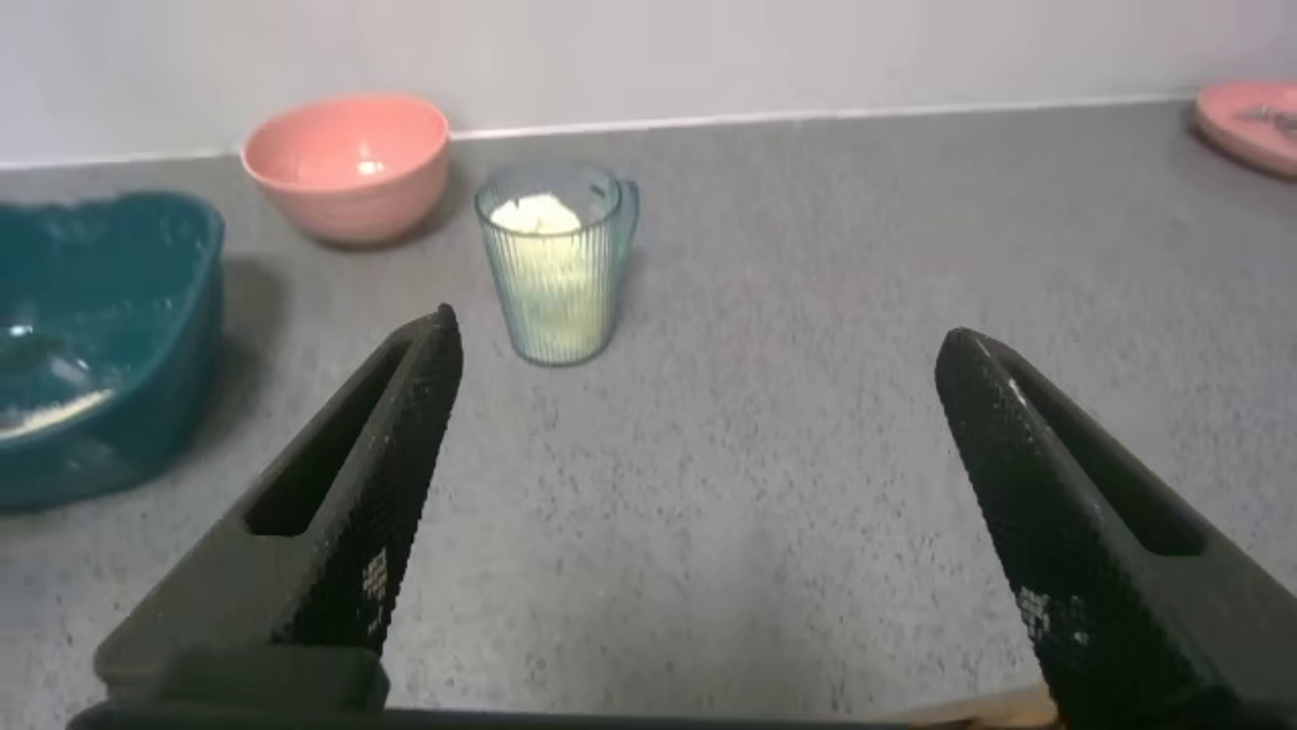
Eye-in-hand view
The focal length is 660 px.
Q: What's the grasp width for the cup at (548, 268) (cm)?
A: It's about 7.9 centimetres across.
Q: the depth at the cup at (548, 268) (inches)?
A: Estimated at 14.3 inches.
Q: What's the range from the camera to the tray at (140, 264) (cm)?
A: Maybe 43.3 centimetres.
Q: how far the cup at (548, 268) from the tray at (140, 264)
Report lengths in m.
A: Straight line: 0.291 metres.
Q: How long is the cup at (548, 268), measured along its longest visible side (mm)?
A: It's about 128 millimetres long.
